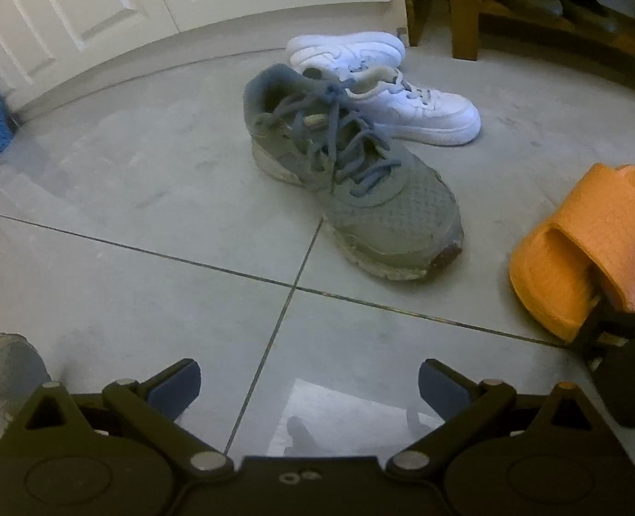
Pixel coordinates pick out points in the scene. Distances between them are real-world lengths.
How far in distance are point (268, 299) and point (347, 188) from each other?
105 mm

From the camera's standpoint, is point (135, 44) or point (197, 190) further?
point (135, 44)

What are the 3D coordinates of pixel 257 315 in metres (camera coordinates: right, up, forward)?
(-0.046, -0.044, 0.263)

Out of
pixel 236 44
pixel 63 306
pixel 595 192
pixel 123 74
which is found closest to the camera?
pixel 595 192

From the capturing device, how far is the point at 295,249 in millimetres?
289

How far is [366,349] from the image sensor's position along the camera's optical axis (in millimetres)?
231

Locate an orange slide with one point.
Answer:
(594, 243)

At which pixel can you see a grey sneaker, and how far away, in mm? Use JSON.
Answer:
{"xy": [350, 183], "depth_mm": 235}

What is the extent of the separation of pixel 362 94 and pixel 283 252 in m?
0.164

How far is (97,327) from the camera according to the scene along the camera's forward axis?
0.293 meters

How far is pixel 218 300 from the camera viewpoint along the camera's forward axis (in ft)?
0.912

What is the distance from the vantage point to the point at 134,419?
70mm

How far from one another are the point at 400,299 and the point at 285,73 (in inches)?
8.68

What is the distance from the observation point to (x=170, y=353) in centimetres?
26.1

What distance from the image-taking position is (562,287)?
0.183 metres

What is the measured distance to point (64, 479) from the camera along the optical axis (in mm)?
42

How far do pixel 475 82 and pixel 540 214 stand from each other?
0.760ft

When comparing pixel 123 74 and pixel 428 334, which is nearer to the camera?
pixel 428 334

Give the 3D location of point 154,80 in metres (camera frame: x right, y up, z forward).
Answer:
(-0.339, 0.378, 0.599)
